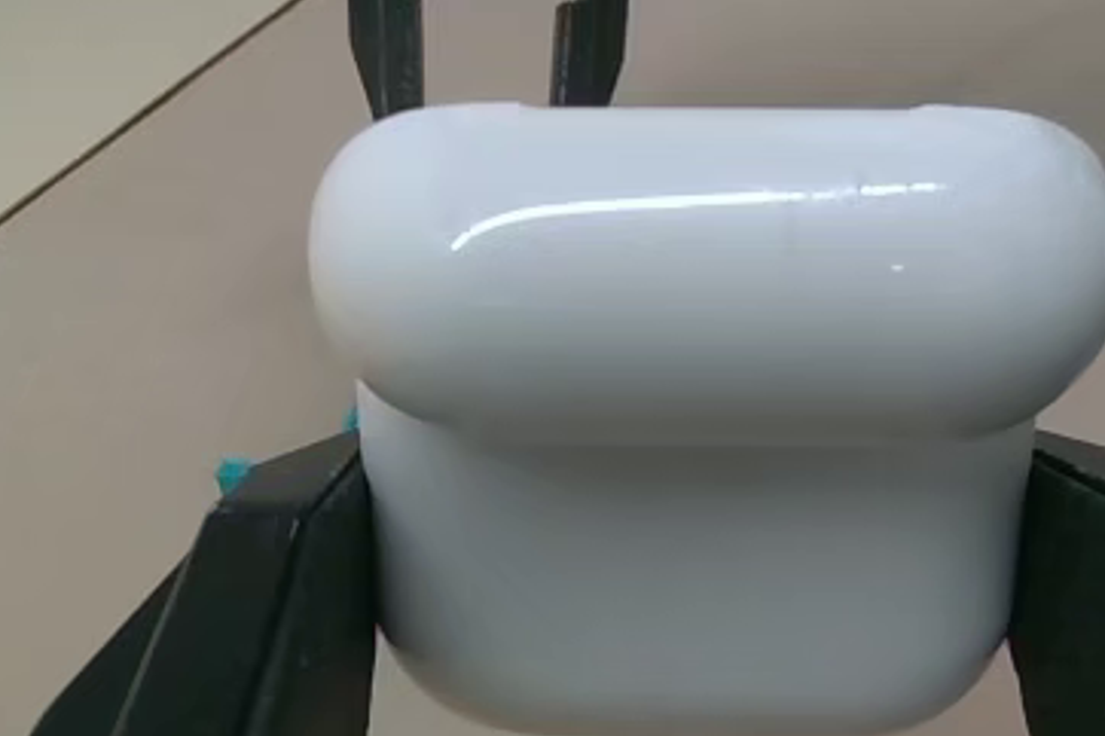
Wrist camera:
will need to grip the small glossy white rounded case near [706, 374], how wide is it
Around 4.5 centimeters, I'd say.
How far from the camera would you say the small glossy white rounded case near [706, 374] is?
Maybe 7.2 centimeters.
